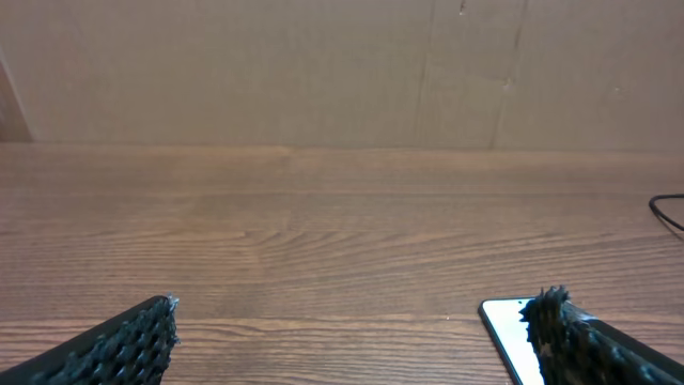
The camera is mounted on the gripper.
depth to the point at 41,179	493 millimetres
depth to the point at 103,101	570 millimetres
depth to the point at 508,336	281 millimetres
